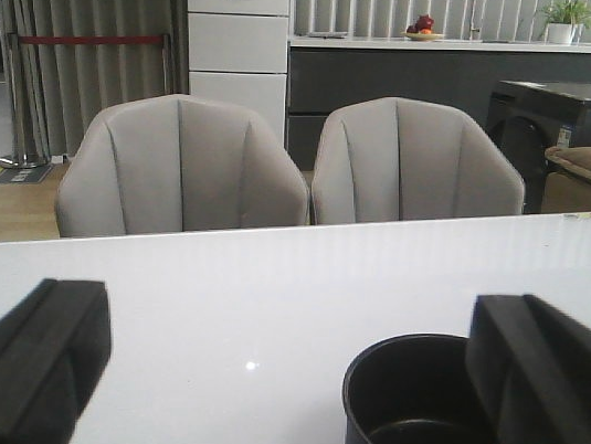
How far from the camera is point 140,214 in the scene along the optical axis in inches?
45.24

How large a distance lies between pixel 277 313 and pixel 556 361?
593 mm

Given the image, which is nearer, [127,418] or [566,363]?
[566,363]

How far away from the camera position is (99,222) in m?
1.074

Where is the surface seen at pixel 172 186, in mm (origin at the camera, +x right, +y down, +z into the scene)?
(-268, -79, 1180)

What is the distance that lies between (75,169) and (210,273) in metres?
0.453

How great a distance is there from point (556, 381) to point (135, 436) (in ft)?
1.497

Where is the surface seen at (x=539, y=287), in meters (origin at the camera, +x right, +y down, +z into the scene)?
(0.338, 0.091, 0.761)

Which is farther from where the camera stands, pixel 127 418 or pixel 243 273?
pixel 243 273

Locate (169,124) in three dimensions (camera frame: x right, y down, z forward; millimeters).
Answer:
(-275, -213, 1174)

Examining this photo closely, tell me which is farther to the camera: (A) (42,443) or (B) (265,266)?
(B) (265,266)

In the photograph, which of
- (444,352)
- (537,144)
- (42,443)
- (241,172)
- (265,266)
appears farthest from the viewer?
(537,144)

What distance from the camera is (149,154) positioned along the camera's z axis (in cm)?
114.9

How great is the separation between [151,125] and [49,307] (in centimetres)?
111.3

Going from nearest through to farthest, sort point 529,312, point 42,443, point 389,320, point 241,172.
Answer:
point 42,443 < point 529,312 < point 389,320 < point 241,172

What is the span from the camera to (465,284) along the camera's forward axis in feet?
2.498

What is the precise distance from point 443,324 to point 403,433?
0.209 meters

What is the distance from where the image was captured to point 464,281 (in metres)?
0.772

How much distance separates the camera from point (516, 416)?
3.70 inches

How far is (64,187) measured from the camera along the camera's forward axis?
1.029 meters

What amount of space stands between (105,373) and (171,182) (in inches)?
26.40

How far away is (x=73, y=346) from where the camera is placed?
89 mm

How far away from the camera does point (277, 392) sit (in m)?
0.533
